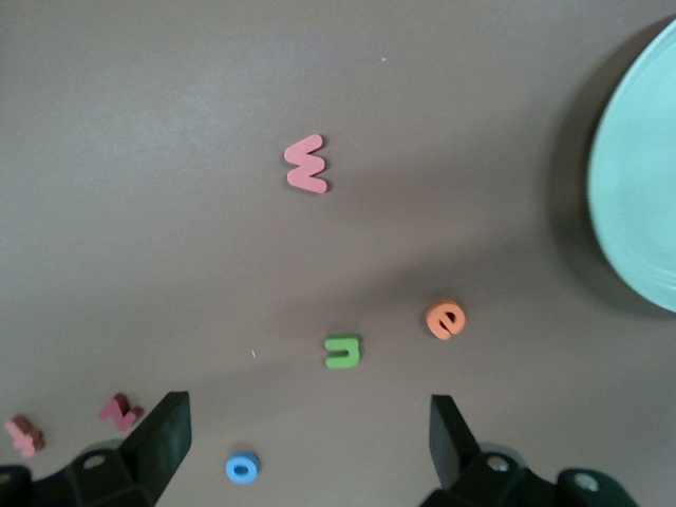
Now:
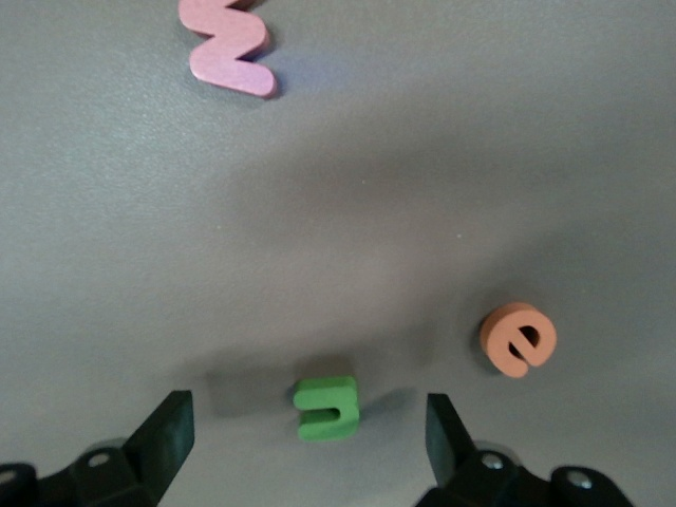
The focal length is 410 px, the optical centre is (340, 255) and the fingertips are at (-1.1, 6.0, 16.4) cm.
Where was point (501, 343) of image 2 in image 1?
[435, 321]
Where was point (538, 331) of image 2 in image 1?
[455, 315]
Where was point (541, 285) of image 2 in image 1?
[458, 290]
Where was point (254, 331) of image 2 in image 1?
[305, 306]
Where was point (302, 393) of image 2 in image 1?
[329, 341]
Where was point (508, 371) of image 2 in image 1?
[439, 335]
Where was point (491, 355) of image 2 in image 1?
[430, 326]
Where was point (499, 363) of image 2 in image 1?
[434, 331]
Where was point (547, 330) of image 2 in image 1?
[460, 314]
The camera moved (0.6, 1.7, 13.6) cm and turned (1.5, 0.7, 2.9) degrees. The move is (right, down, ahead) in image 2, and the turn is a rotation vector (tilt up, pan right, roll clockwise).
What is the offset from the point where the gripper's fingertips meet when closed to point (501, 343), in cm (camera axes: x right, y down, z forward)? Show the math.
Same point in image 1: (435, 321)
Lens distortion: small
With the camera's turn undone = (435, 321) rotated by (-1.5, -0.7, -2.9) degrees = (434, 327)
Shift in x = 434 - 501 = -67 px
Pixels from centre = 434 - 340 = 94 px
Depth = (focal length × move right - pixels from centre × move ahead) / shift = (410 × 0.6 - 94 × 13.6) / (-67) = (246 - 1278.4) / (-67) = -1032.4 / (-67) = 15.4 cm
Right of the camera = (x - centre x) × depth / focal length = (501 - 340) × 15.4 / 410 = 6.0 cm
Down from the camera = (y - centre y) × depth / focal length = (343 - 255) × 15.4 / 410 = 3.3 cm
Offset = (right, down, depth) - fingertips = (6.0, 3.3, 15.4) - (-1.1, 6.0, 16.4) = (7.1, -2.7, -1.0) cm
If I closed now, would that point be between the fingertips? no
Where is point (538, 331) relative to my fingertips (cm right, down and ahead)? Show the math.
Same point in image 1: (455, 315)
Lens distortion: small
With the camera's turn undone = (455, 315) rotated by (-1.5, -0.7, -2.9) degrees = (453, 320)
Shift in x = 453 - 538 = -85 px
Pixels from centre = 453 - 340 = 113 px
Depth = (focal length × move right - pixels from centre × move ahead) / shift = (410 × 0.6 - 113 × 13.6) / (-85) = (246 - 1536.8) / (-85) = -1290.8 / (-85) = 15.2 cm
Right of the camera = (x - centre x) × depth / focal length = (538 - 340) × 15.2 / 410 = 7.3 cm
Down from the camera = (y - centre y) × depth / focal length = (331 - 255) × 15.2 / 410 = 2.8 cm
Offset = (right, down, depth) - fingertips = (7.3, 2.8, 15.2) - (-1.1, 6.0, 16.4) = (8.4, -3.2, -1.2) cm
If I closed now, would that point be between the fingertips? no
